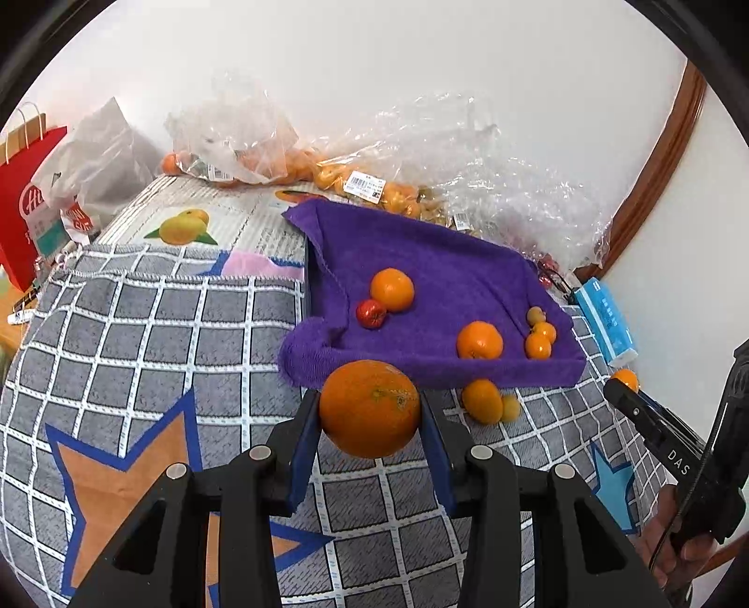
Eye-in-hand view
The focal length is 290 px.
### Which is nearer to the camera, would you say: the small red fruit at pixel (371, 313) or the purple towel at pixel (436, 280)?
It's the small red fruit.

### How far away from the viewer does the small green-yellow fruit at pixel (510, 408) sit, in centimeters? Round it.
Roughly 22 centimeters.

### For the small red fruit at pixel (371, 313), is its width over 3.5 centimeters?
No

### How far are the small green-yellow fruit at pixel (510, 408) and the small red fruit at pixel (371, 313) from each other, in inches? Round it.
Approximately 6 inches.

